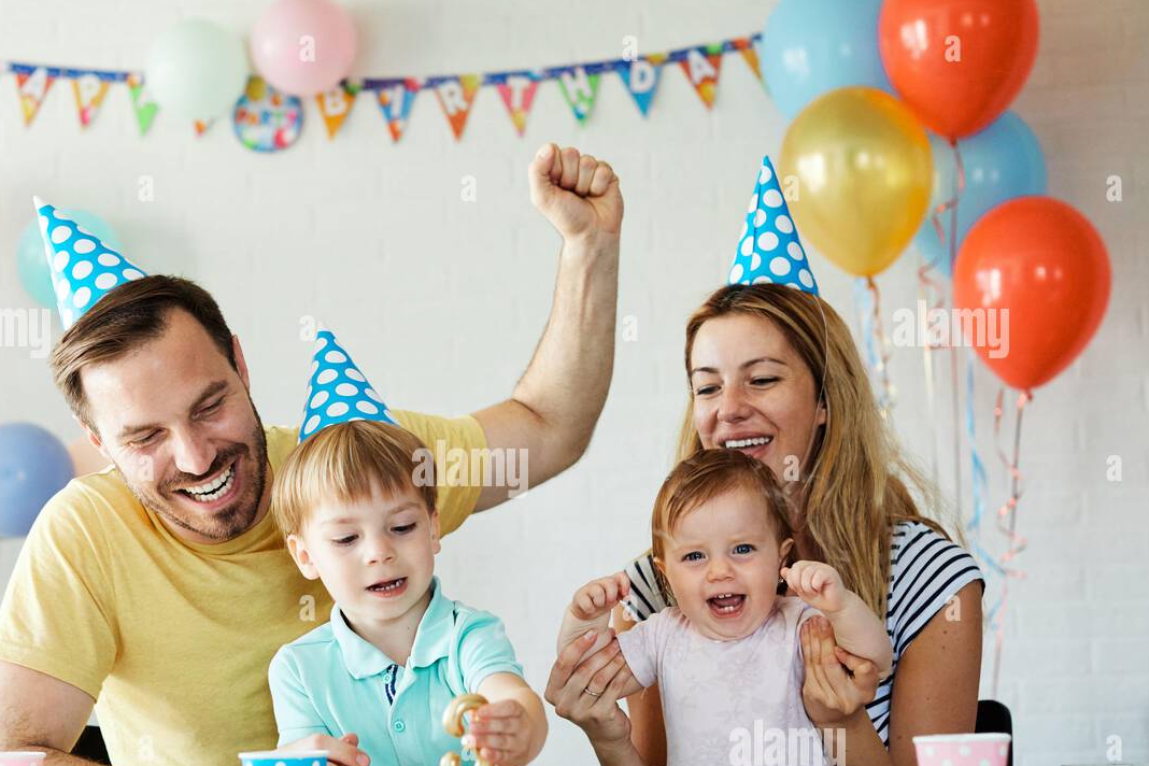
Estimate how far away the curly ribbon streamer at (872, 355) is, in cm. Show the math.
Endpoints: (864, 278), (885, 415)
True span ≈ 37.8 cm
Span in pixels = sqrt((885 - 864)^2 + (415 - 278)^2) = 139 px
Focal length ≈ 1440 px
Depth = focal length * true span / span in pixels = 1440 * 37.8 / 139 = 391.6 cm
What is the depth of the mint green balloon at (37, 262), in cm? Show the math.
Endpoints: (94, 214), (25, 293)
True span ≈ 29.6 cm
Span in pixels = sqrt((94 - 25)^2 + (293 - 214)^2) = 105 px
Depth = focal length * true span / span in pixels = 1440 * 29.6 / 105 = 405.9 cm
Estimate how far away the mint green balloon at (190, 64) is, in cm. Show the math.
Endpoints: (144, 71), (249, 71)
True span ≈ 29.8 cm
Span in pixels = 249 - 144 = 105 px
Depth = focal length * true span / span in pixels = 1440 * 29.8 / 105 = 408.7 cm
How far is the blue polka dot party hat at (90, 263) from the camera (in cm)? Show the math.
Endpoints: (34, 197), (102, 297)
True span ≈ 16.9 cm
Span in pixels = sqrt((102 - 34)^2 + (297 - 197)^2) = 121 px
Depth = focal length * true span / span in pixels = 1440 * 16.9 / 121 = 201.1 cm
